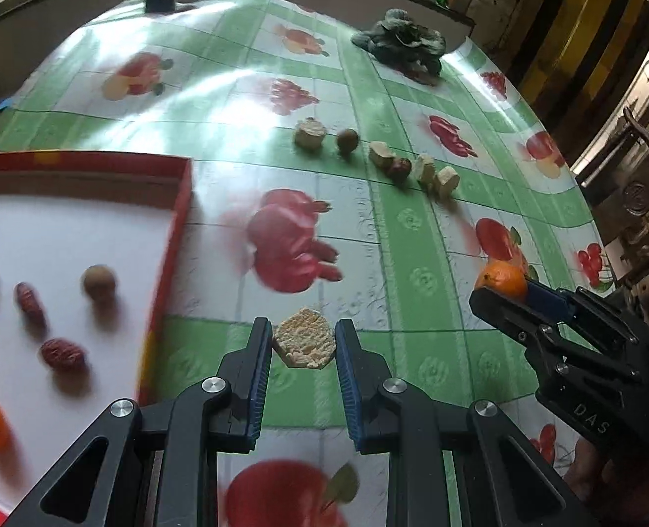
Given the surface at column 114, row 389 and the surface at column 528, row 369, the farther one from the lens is the surface at column 528, row 369.
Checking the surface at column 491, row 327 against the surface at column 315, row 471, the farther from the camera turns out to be the surface at column 491, row 327.
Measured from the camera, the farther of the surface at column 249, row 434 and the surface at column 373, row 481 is the surface at column 373, row 481.
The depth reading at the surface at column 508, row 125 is 427 mm.
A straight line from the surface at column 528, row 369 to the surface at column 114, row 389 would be 291 mm long.
